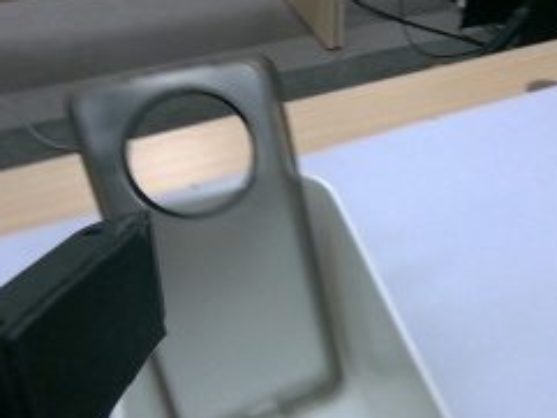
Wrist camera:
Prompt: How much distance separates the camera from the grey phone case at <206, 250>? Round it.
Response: 22 cm

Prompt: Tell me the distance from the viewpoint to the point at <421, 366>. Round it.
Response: 16 cm

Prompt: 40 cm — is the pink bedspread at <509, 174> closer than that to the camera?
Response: can't see any pink bedspread

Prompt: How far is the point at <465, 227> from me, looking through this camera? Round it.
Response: 32 cm

